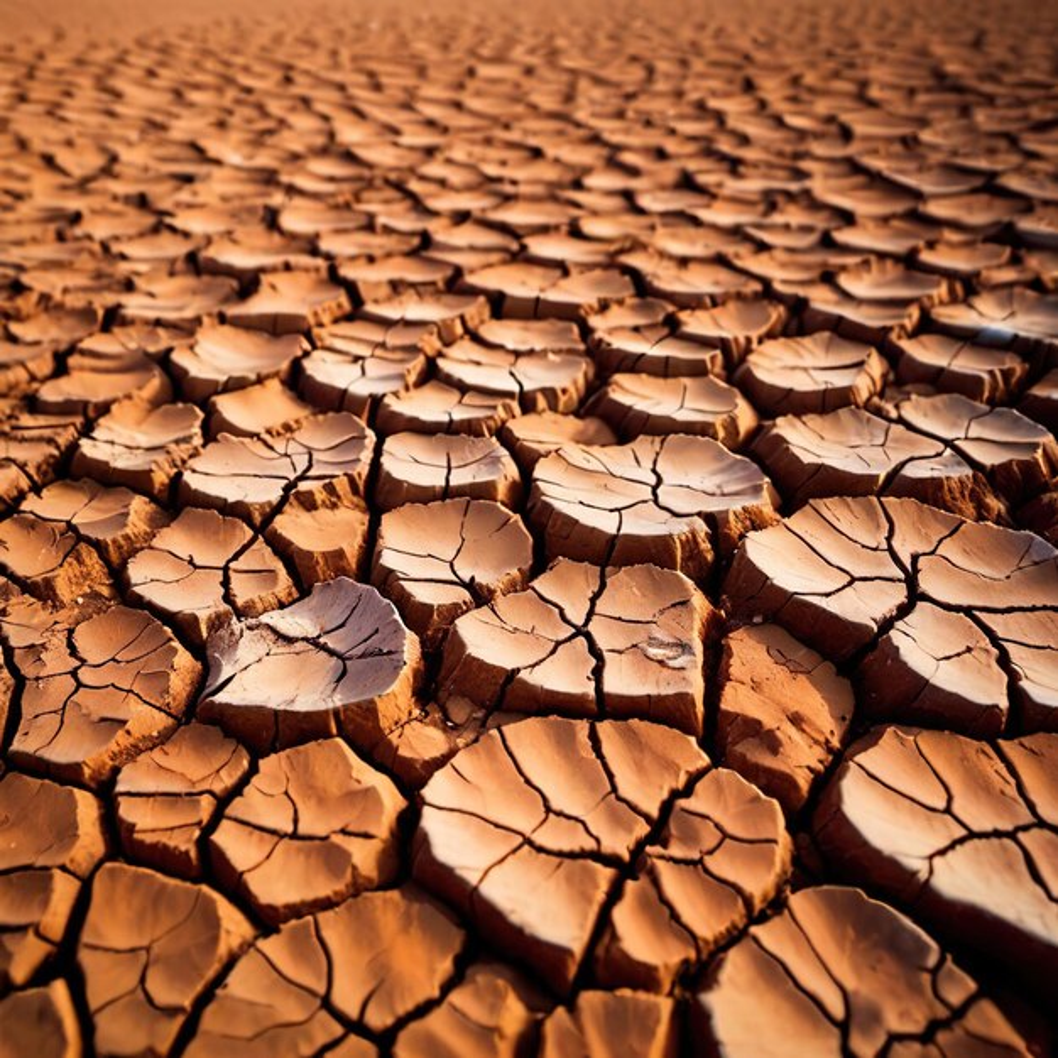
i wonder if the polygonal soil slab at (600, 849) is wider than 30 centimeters no
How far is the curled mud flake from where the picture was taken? 59.7 centimeters
